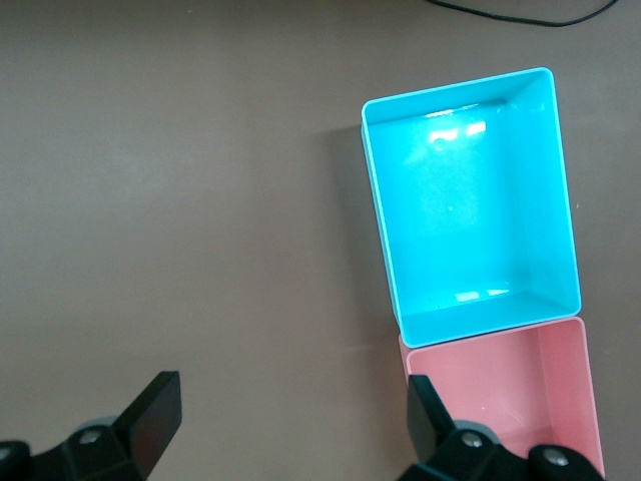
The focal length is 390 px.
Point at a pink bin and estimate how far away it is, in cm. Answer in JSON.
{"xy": [519, 381], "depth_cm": 61.6}
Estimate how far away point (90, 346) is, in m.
0.60
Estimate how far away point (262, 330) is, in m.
0.60
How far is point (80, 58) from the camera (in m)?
0.56
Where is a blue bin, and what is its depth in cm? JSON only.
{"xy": [466, 167], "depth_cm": 58.2}
